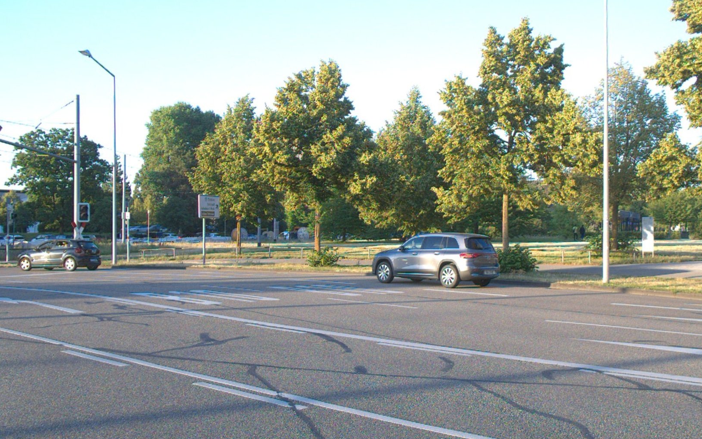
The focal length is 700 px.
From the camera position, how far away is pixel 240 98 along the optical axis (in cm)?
4631

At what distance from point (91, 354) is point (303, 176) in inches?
999

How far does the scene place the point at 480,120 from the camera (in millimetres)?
26929

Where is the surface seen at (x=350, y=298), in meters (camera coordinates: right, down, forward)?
(-0.01, 1.86, 17.24)

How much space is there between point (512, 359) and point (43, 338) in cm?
661

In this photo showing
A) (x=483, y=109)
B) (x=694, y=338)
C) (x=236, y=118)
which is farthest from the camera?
(x=236, y=118)

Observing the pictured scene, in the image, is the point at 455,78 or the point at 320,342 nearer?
the point at 320,342

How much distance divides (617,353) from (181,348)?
5823mm

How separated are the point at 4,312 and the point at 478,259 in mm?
12700

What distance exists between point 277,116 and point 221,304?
17648 mm

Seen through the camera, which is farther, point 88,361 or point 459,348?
point 459,348

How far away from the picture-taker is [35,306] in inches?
593

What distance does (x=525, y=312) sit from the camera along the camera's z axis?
14.6 metres

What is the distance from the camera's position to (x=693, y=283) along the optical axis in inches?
847

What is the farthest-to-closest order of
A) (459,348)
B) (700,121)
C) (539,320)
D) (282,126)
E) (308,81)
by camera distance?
(308,81) → (282,126) → (700,121) → (539,320) → (459,348)

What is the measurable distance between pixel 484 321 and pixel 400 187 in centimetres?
2108

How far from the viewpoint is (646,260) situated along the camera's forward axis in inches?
1253

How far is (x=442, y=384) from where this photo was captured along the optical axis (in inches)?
286

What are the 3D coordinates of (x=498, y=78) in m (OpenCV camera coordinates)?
(5.94, -5.40, 28.02)

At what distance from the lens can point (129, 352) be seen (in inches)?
355

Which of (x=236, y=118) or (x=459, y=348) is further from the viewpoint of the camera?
(x=236, y=118)

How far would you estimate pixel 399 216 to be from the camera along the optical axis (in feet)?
126

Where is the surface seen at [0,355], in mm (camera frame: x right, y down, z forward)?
(-4325, 1601, 8749)
